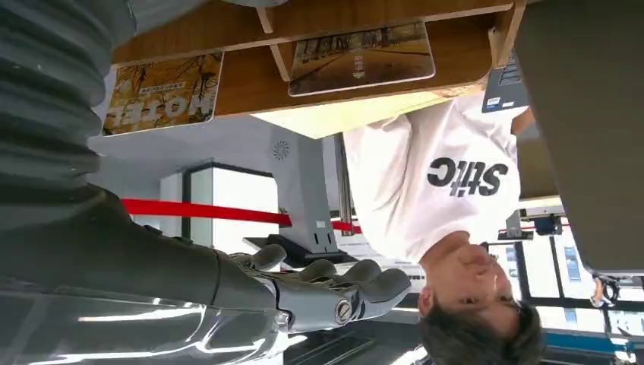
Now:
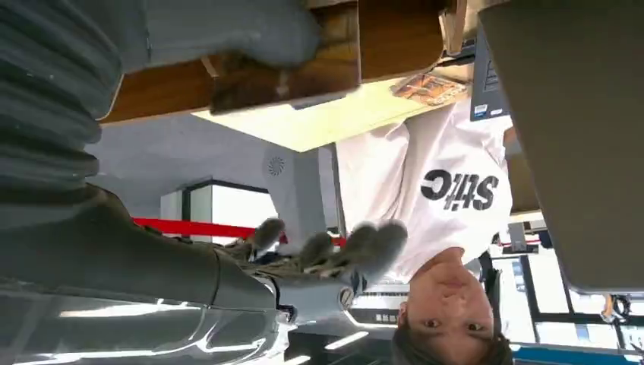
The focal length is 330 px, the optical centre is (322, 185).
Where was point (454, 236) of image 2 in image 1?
[460, 220]
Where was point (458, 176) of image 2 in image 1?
[462, 163]
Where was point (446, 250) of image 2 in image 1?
[452, 234]
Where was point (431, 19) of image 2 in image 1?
[480, 36]
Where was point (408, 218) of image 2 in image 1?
[413, 204]
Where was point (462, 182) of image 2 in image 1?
[467, 169]
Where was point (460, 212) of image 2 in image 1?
[466, 198]
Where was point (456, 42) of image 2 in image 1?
[503, 57]
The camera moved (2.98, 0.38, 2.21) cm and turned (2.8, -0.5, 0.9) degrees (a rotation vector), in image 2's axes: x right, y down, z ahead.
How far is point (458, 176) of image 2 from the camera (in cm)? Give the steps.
Same point in image 1: (462, 163)
Lens distortion: small
Corrected for the turn = (462, 163) rotated by (-2.8, 0.5, -0.9) degrees = (465, 177)
Parallax in x = 465 - 458 = 7 px, too small to triangulate
Depth by eye ≈ 61.6 cm
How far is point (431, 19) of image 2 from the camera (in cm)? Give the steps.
Same point in image 1: (480, 36)
Lens distortion: small
Corrected for the turn = (480, 36) rotated by (-2.8, 0.5, -0.9) degrees = (478, 52)
Parallax in x = 478 - 431 = 47 px
Pixels from centre = 478 - 322 = 156 px
Depth = (focal length × move right - pixels from centre × move ahead) / parallax = (330 × 2.98 - 156 × 2.21) / 47 = (983.4 - 344.76) / 47 = 638.64 / 47 = 13.6 cm
